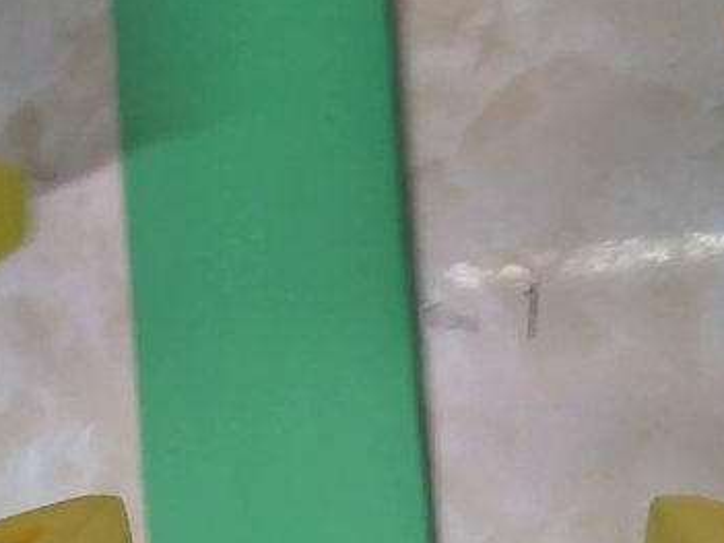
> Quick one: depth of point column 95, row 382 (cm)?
Roughly 23.3 centimeters.
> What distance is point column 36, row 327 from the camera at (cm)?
25.0 centimeters from the camera.
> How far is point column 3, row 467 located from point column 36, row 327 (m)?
That's roughly 0.052 meters.
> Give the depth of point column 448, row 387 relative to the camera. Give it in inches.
About 6.3 inches from the camera.
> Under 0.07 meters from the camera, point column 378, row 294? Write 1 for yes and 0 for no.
0
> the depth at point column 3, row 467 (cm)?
Roughly 26.7 centimeters.
